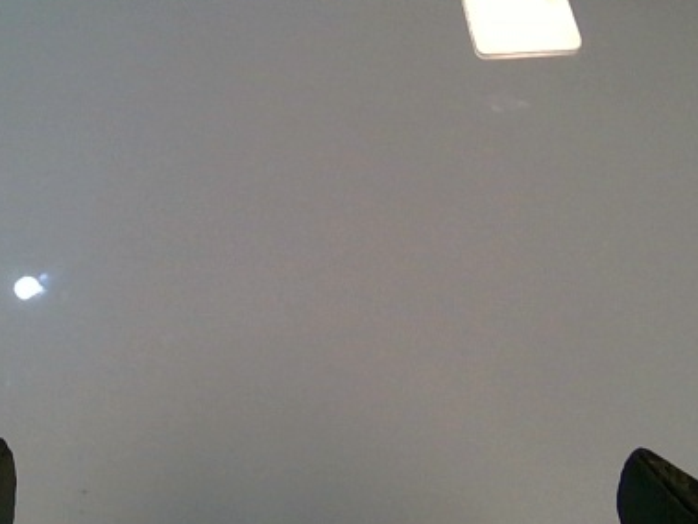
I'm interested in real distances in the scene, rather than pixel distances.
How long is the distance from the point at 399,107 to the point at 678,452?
0.310 meters

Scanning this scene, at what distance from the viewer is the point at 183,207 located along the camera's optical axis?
0.516 metres

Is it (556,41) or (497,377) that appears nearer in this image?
(497,377)

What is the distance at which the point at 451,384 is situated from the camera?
449 millimetres

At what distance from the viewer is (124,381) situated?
43.3 centimetres

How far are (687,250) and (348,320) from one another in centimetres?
23.5

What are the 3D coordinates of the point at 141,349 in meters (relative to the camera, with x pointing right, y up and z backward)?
(-0.130, -0.055, -0.446)

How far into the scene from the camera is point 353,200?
20.86 inches

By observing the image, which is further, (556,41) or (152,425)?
(556,41)

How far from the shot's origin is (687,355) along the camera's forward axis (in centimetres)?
47.3

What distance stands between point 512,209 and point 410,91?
0.133 m

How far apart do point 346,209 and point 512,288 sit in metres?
0.125

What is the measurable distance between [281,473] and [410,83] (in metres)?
0.335

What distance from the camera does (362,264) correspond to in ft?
1.632

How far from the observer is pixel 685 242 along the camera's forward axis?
525 mm

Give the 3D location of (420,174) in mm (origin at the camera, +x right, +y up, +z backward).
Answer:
(50, 63, -547)

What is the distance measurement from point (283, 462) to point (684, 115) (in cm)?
40.9

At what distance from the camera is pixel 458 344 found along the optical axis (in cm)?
46.6

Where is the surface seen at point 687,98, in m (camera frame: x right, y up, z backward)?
(0.258, 0.125, -0.607)

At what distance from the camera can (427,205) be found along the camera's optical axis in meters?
0.530
